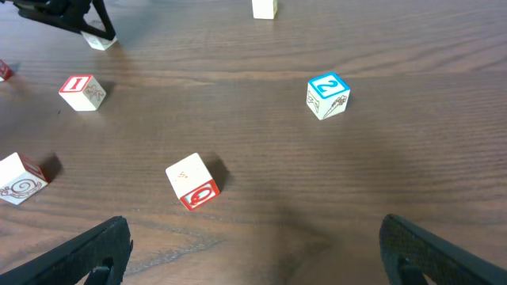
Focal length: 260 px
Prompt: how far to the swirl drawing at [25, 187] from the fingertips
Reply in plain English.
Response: From the fingertips, the distance to the swirl drawing at [25, 187] comes to 24.9cm.

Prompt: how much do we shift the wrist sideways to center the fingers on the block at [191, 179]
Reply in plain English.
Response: To line the gripper up with the block at [191, 179], it needs to move 4.8cm left.

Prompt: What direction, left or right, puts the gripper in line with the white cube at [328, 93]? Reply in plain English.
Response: For alignment with the white cube at [328, 93], the direction of travel is right.

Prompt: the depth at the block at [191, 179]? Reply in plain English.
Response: The block at [191, 179] lies at roughly 20.5cm from the camera.

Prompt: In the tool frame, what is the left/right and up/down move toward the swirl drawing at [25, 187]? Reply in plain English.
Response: The alignment correction needed for the swirl drawing at [25, 187] in the gripper's frame is 20.8cm left and 6.4cm down.

